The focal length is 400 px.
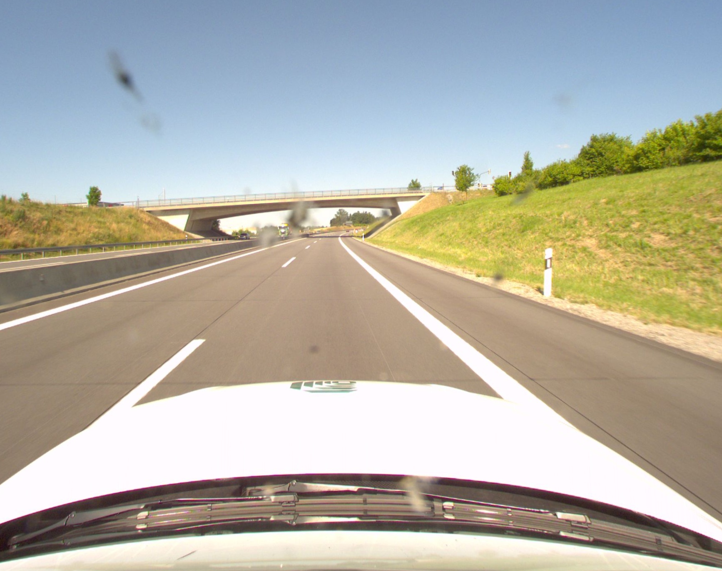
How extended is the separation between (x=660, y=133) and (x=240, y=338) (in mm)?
28039

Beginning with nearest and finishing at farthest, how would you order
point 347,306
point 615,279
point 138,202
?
point 347,306
point 615,279
point 138,202

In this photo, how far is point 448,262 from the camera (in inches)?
719

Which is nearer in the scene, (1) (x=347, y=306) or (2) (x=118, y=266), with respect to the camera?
(1) (x=347, y=306)

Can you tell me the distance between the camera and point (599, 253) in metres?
15.5

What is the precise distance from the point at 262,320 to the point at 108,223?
51.5 m

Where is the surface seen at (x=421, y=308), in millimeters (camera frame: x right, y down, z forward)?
(1135, 411, 8318)

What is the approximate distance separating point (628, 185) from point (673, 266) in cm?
1013

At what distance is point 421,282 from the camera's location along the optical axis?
11.8m

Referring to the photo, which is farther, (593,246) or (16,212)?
(16,212)

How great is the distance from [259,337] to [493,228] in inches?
956

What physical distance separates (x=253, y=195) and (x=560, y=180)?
56.0 m

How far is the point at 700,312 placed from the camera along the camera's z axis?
7.87 meters

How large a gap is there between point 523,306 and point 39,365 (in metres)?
7.89

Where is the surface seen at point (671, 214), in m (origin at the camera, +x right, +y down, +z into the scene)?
(10.42, -2.48, 14.74)

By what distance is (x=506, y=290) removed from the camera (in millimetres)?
10481

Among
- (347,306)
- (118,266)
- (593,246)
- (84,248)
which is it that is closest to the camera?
(347,306)

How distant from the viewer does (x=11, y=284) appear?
7.78m

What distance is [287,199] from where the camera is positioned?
77.1 metres

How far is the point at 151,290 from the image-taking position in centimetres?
1016

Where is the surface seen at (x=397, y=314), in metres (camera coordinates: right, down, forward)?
(0.61, 0.49, 7.45)

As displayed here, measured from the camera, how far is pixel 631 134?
1241 inches

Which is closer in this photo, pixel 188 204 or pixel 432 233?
pixel 432 233
